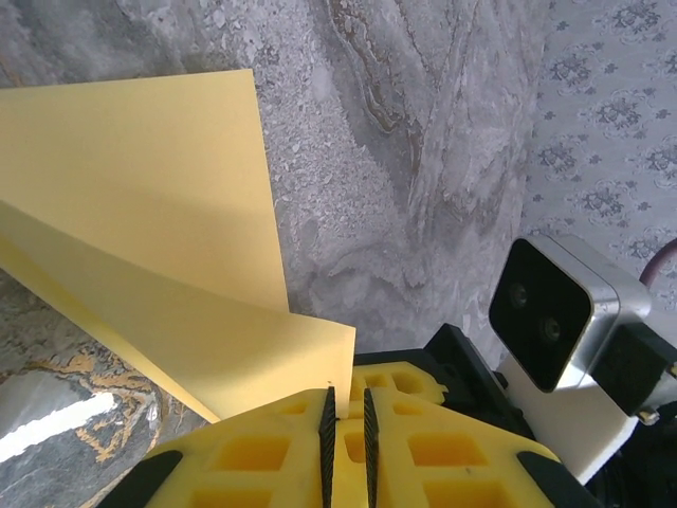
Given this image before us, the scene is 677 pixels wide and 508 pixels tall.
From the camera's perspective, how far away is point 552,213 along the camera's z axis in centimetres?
59.9

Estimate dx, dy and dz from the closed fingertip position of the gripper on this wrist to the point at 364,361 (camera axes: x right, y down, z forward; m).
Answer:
(0.007, 0.006, 0.065)

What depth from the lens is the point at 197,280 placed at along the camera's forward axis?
0.368 ft

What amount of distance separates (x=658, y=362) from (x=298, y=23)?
0.14 m

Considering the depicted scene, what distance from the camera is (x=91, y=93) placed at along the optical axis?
0.273 ft

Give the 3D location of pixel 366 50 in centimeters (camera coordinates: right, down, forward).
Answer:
(0.9, -8.4, 17.1)

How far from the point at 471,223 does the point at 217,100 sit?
0.28 meters

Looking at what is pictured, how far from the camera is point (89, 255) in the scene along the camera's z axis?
8.7 centimetres

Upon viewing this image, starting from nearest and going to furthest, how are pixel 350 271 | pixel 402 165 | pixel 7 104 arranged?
pixel 7 104, pixel 350 271, pixel 402 165

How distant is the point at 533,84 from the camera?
500 mm

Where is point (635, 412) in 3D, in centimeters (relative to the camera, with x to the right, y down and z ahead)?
(8.3, 4.5, 11.7)

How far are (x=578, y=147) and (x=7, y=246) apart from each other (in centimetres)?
64.5

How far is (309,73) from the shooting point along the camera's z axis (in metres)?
0.14

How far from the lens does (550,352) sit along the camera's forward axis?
0.13 meters

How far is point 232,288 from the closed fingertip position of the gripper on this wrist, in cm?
5.3

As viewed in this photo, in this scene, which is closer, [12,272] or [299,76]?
[12,272]

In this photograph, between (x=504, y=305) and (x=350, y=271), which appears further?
(x=350, y=271)

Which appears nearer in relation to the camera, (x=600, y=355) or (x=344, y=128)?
(x=600, y=355)

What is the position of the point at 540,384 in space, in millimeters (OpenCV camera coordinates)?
(65, 43, 137)

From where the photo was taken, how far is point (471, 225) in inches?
13.94

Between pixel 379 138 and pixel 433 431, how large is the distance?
0.15 metres

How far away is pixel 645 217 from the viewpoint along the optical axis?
0.54m

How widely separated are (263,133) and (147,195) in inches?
1.78

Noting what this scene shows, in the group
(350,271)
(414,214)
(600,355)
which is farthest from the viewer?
(414,214)

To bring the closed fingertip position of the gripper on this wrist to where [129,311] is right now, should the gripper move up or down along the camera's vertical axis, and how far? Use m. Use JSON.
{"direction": "up", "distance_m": 0.022}

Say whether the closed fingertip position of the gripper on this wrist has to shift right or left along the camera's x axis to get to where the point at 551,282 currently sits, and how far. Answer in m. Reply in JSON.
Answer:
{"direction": "right", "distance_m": 0.064}

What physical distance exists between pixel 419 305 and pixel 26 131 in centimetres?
23.3
